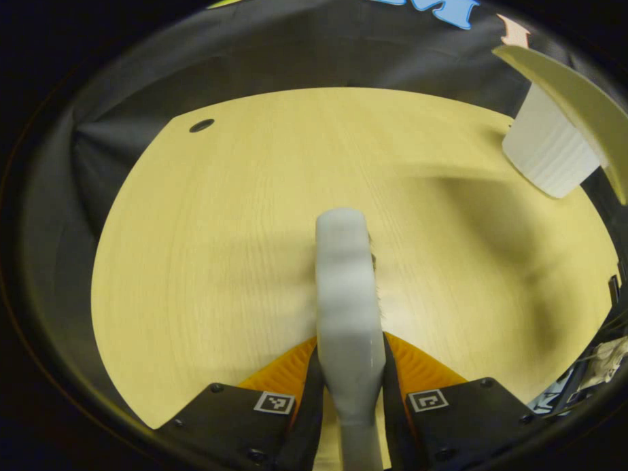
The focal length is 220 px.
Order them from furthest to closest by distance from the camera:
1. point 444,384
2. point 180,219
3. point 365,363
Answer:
point 180,219 > point 365,363 > point 444,384

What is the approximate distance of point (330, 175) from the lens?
285 millimetres

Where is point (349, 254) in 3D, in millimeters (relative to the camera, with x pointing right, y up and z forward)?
(21, -13, 132)

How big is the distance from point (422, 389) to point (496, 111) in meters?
0.932

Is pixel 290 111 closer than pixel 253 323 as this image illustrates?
No

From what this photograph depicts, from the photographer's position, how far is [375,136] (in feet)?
1.090

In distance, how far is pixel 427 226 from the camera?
23.3cm

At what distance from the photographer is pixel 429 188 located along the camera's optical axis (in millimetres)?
265

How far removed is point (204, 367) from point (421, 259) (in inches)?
10.67

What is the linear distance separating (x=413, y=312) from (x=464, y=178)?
0.836 feet

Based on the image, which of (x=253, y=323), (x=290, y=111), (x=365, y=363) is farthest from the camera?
(x=290, y=111)

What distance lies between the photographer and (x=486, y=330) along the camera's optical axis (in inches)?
6.15

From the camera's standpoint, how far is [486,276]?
19.0 cm

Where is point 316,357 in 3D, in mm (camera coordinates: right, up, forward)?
(-2, -83, 112)

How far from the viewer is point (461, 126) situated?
1.203ft

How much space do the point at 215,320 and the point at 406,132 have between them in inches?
17.59

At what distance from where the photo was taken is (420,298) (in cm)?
18.9

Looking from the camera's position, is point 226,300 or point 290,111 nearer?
point 226,300

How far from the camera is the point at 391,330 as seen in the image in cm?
17.6

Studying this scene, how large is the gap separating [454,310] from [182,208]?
1.234 ft

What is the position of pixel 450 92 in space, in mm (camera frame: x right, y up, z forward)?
(395, 520, 432)

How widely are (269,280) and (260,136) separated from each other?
29.1 centimetres

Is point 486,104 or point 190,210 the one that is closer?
point 190,210
